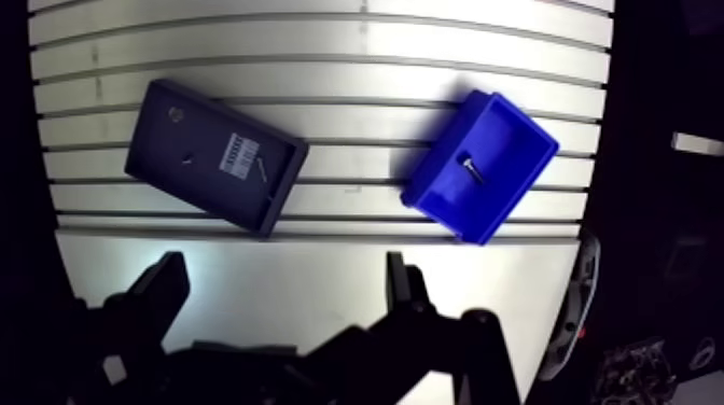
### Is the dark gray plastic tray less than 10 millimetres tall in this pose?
No

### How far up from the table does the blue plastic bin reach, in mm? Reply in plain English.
It stands 71 millimetres high.

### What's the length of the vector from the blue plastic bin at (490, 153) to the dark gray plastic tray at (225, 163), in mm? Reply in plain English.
About 331 millimetres, straight-line.

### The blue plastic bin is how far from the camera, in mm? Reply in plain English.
The depth is 499 millimetres.

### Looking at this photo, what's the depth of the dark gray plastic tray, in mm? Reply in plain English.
About 490 millimetres from the camera.

